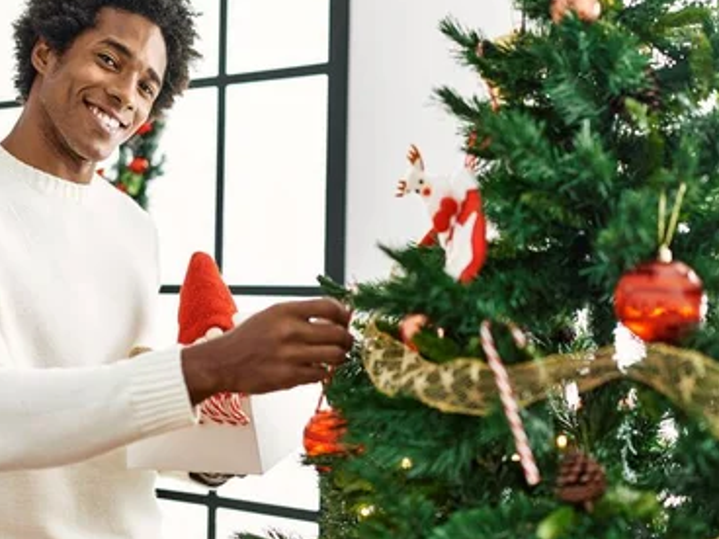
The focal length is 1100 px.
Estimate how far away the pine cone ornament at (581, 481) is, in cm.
77.9
